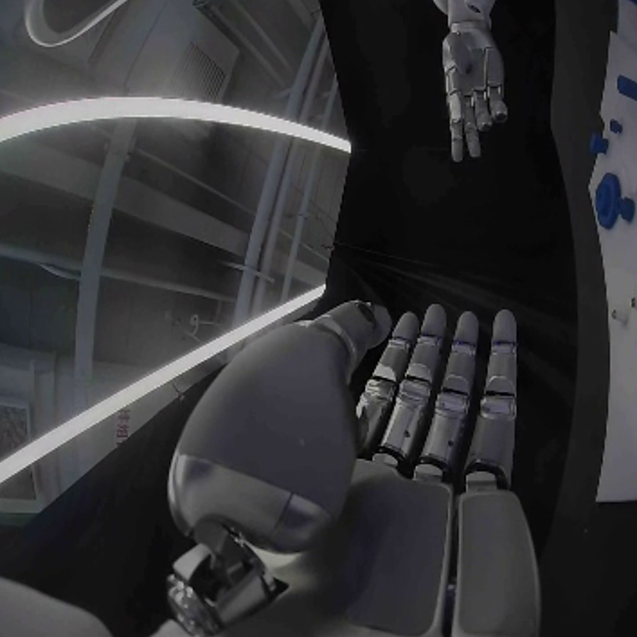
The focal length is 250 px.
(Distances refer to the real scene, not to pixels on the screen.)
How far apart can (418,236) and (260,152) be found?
2.088m

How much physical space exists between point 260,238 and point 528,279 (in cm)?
230.1

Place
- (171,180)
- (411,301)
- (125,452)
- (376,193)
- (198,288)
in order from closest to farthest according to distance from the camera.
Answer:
(125,452)
(411,301)
(376,193)
(171,180)
(198,288)

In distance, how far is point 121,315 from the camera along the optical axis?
69.12 inches

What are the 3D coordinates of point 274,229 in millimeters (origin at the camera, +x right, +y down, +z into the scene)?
(-461, -746, 2453)

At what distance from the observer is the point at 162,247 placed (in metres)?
1.872

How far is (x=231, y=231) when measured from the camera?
2.309 meters

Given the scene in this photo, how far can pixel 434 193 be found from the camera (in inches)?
43.80

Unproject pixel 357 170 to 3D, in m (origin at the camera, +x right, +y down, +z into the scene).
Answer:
(0.248, -0.771, 1.452)

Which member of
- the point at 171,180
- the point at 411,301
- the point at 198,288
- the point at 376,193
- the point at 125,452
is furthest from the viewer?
the point at 198,288

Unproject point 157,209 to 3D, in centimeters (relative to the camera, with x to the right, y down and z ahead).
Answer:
(-128.7, -69.3, 162.4)

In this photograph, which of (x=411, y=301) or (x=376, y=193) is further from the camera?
(x=376, y=193)

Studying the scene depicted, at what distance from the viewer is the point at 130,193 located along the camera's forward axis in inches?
55.39

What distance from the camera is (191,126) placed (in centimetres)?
174.7

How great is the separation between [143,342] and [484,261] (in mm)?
2711

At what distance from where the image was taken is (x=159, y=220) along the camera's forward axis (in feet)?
5.446

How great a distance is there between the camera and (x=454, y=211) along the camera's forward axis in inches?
41.14

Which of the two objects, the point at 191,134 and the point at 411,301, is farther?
the point at 191,134

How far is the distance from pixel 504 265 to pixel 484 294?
144 millimetres

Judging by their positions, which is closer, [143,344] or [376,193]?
[376,193]

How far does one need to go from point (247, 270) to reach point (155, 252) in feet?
2.992

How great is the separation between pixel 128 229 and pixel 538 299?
260.9 cm

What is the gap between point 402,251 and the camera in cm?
121.1
